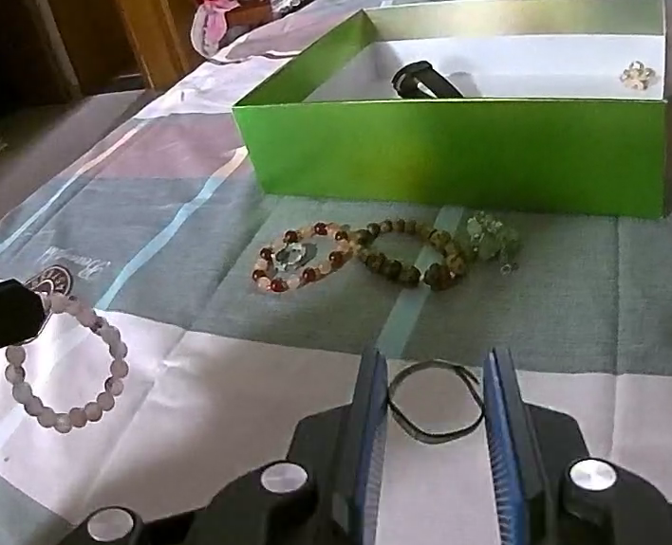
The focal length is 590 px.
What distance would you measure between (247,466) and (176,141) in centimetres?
39.6

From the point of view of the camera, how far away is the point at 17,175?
3113 mm

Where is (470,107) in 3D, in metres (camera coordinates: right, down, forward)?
(0.070, -0.087, 0.295)

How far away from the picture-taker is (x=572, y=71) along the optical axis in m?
0.431

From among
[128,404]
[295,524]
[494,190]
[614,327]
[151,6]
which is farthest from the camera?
[151,6]

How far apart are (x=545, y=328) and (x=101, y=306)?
0.281 meters

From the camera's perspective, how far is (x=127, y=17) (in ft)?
10.462

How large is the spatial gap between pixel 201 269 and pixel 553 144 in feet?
0.751

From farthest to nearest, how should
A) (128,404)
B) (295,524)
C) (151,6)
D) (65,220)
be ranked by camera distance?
(151,6)
(65,220)
(128,404)
(295,524)

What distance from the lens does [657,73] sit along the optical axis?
39.1 centimetres

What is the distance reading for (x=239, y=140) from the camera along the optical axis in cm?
51.4

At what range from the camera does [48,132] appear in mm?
3560

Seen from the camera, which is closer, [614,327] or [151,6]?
[614,327]

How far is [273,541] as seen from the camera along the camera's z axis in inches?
2.87

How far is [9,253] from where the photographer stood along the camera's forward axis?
48.2 cm

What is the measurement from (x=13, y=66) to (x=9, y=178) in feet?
5.255

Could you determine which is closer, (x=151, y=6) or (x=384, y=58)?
(x=384, y=58)

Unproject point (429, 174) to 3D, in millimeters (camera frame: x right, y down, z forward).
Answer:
(55, -58, 341)

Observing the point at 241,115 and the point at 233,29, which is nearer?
the point at 241,115

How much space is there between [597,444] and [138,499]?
201 mm

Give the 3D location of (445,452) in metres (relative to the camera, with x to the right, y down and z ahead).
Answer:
(0.042, 0.073, 0.225)

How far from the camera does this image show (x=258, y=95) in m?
0.400

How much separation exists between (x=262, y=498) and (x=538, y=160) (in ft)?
0.873
